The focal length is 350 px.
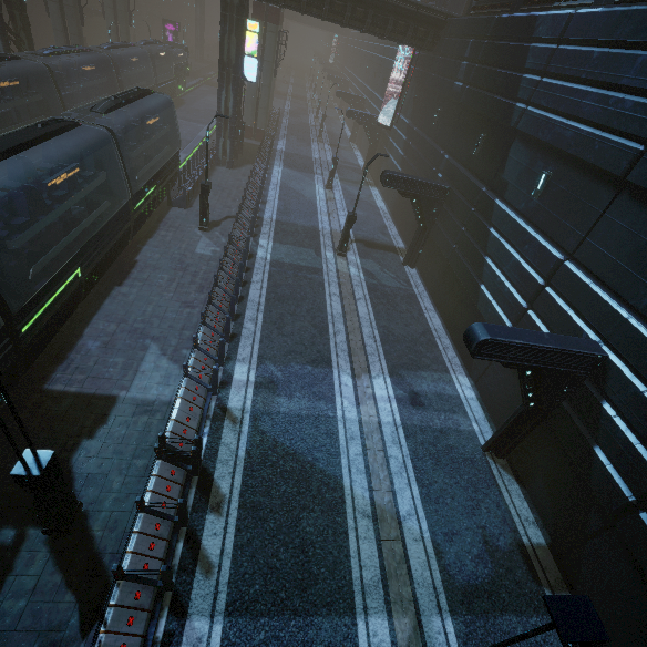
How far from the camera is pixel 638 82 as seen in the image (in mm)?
9065

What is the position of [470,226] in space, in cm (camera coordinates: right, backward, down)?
(660, -1585, -437)

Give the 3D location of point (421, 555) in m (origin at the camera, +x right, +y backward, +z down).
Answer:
(2.47, -9.00, 5.84)

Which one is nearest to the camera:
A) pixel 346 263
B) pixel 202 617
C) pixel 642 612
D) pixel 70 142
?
pixel 202 617

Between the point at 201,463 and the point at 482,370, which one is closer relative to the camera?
the point at 201,463

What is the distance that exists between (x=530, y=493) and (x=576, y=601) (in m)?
8.61

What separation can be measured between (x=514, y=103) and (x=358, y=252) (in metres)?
10.1

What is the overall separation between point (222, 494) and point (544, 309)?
10.8 meters

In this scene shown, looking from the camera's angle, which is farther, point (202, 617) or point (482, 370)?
point (482, 370)

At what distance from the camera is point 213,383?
10.8 metres

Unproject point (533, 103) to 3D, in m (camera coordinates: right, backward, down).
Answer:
(7.73, -12.92, -8.11)

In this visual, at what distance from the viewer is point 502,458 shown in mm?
11822

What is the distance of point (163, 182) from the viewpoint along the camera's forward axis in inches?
759

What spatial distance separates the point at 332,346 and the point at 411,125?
19.5m

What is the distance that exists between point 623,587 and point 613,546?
79cm

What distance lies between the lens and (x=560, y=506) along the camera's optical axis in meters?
9.89

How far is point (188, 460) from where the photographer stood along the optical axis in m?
9.21

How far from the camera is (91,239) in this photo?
12.4 meters

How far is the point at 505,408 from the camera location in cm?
1246

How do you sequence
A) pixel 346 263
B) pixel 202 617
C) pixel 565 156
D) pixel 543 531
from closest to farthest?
pixel 202 617
pixel 543 531
pixel 565 156
pixel 346 263

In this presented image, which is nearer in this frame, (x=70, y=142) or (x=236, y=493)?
(x=236, y=493)

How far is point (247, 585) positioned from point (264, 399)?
4.96 m

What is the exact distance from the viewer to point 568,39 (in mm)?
11640
